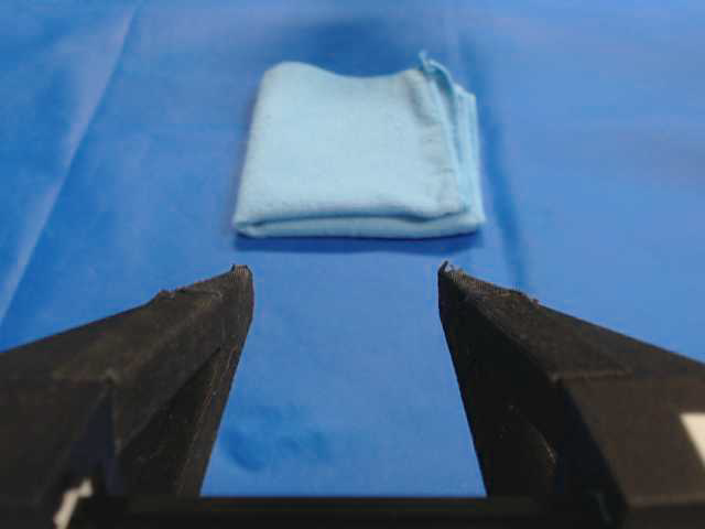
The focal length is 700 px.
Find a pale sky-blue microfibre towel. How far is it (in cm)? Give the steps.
Pixel: (354, 157)
Endpoints: (245, 156), (477, 142)
Span in the image = √((477 - 245)² + (156 - 142)²) = 232 px
Actual span ≈ 15.3 cm
Distance = focal length · actual span / span in the image = 700 · 15.3 / 232 = 46.2 cm
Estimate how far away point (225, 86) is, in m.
0.52
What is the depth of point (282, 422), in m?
0.33
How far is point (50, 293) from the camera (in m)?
0.39
